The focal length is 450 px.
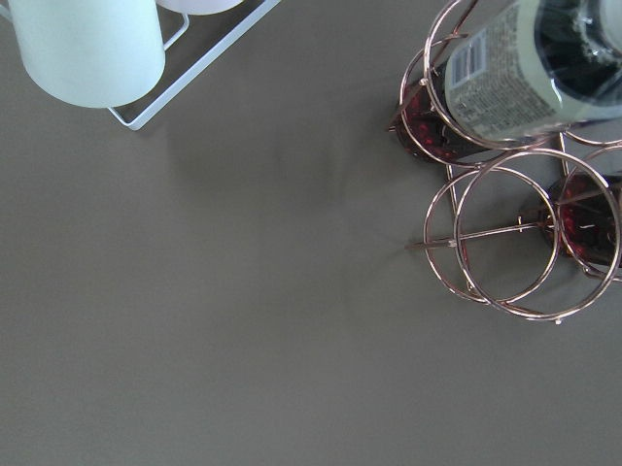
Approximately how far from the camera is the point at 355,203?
345 mm

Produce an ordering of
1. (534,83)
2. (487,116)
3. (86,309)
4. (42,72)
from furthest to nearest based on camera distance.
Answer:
(86,309)
(42,72)
(487,116)
(534,83)

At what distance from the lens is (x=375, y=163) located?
0.346 m

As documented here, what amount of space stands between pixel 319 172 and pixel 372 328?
0.126m

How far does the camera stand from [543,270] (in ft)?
1.134

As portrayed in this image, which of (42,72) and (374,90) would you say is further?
(374,90)

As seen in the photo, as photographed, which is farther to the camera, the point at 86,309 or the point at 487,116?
the point at 86,309

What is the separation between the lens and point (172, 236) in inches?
13.48

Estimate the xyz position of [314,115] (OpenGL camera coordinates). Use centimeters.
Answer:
(0.2, 9.2, -34.6)

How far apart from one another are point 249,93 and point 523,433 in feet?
1.093

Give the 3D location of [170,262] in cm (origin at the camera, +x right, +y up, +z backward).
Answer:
(-10.7, -2.0, -34.2)

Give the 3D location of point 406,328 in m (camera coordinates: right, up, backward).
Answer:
(0.072, -0.071, -0.344)

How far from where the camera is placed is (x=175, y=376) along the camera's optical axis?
34.1 centimetres

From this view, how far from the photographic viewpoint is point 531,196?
1.139 feet

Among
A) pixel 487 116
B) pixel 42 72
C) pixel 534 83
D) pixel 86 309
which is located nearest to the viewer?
pixel 534 83

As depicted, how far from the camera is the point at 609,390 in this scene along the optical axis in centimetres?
34.6

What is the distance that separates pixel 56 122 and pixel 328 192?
21.3 centimetres

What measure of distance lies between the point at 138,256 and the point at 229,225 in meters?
0.073

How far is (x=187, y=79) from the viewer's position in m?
0.341

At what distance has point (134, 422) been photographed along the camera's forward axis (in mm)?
340

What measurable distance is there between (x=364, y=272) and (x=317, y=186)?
75 mm

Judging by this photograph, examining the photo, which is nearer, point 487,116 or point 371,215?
point 487,116

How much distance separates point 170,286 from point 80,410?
115 mm
